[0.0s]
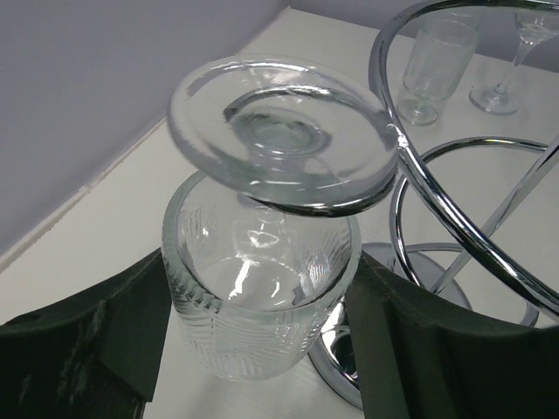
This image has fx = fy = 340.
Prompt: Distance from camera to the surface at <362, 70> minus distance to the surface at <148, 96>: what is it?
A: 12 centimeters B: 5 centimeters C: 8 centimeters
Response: A

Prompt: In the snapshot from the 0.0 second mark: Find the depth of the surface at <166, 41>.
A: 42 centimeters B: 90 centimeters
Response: A

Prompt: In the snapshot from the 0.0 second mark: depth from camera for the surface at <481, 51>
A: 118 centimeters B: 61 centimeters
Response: B

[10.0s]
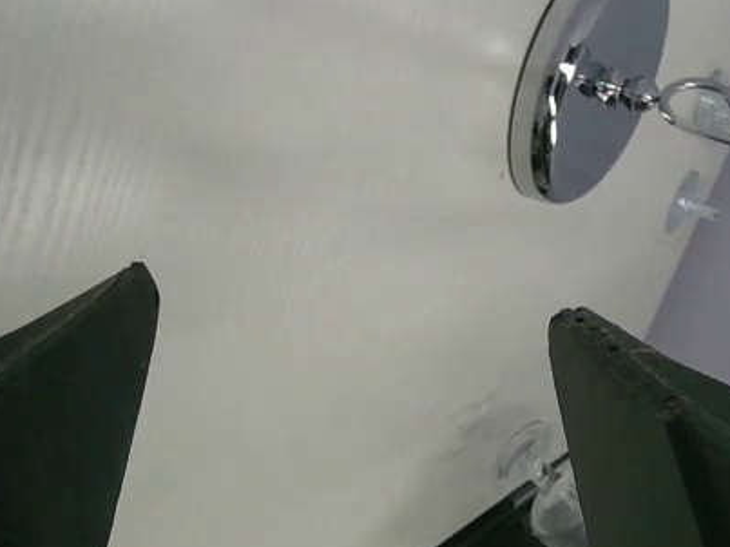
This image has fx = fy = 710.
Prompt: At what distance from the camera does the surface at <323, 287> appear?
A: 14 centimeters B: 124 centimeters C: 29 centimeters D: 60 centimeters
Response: C

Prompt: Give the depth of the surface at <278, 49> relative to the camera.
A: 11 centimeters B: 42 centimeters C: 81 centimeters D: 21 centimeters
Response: D

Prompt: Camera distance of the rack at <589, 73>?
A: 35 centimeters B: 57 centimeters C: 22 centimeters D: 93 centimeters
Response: A

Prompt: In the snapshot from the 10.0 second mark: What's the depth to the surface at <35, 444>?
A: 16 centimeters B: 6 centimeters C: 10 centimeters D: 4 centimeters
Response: C

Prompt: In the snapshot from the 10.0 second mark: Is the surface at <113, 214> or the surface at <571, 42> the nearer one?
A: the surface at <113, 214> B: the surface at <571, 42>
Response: A

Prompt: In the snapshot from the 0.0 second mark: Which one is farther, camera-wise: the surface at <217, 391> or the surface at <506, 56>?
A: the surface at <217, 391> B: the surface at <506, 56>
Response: B

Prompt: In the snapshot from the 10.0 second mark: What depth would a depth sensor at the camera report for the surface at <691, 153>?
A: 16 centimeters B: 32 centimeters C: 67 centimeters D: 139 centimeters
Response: C

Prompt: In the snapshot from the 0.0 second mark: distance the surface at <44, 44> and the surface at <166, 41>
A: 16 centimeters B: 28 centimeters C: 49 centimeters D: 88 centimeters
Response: A

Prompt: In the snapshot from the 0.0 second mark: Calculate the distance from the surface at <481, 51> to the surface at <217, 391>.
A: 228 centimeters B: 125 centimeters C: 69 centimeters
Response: C

